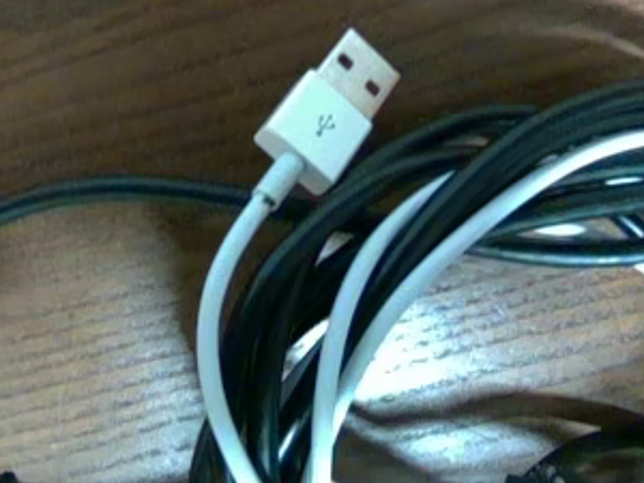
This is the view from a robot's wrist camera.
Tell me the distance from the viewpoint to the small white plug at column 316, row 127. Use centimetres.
10.4 centimetres
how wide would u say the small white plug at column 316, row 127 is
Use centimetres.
1.3 centimetres
